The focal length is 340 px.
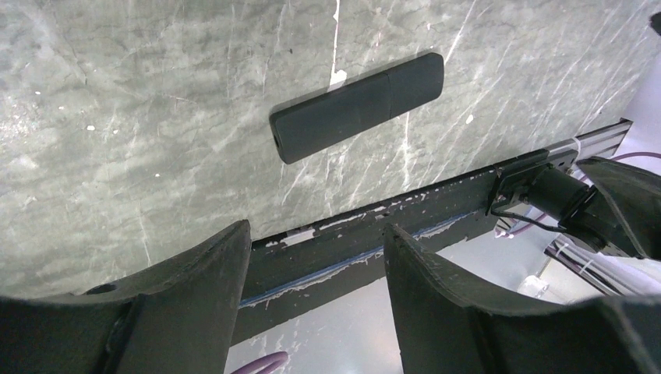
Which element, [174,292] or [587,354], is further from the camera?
[174,292]

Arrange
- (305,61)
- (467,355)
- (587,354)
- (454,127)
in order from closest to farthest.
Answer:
(587,354)
(467,355)
(305,61)
(454,127)

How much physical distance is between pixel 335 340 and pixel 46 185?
0.373 metres

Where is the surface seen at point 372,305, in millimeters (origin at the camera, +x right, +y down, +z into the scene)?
(58, 157, 452)

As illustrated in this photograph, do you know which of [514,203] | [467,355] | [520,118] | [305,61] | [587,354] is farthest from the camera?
[514,203]

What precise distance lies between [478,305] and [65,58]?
0.198m

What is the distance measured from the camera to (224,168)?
9.12 inches

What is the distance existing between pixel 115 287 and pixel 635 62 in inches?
26.82

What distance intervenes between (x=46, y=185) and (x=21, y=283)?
71 millimetres

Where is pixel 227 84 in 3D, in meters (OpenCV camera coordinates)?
(-0.062, -0.063, 0.203)

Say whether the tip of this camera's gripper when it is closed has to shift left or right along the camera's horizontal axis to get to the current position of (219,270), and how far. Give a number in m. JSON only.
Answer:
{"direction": "left", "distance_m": 0.029}

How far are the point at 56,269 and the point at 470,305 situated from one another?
24.7cm

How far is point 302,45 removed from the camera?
214mm

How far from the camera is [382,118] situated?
0.267 m

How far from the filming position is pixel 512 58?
33.2 centimetres

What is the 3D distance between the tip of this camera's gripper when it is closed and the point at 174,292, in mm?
79

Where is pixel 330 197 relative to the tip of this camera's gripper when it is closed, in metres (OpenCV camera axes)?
(0.006, -0.010, 0.154)

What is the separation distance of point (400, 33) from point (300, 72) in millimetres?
84

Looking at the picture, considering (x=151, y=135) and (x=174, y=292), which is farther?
(x=151, y=135)

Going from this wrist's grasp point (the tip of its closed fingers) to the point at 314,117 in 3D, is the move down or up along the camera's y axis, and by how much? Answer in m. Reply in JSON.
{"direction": "up", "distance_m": 0.067}

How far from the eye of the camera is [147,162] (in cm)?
20.3

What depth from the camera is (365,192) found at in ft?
1.064

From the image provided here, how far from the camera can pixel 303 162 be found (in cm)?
26.5

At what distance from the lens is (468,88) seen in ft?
1.055

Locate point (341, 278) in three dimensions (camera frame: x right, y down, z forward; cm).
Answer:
(1.3, 9.9, 37.1)

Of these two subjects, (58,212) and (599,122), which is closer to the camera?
(58,212)

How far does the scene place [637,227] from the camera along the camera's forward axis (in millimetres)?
190
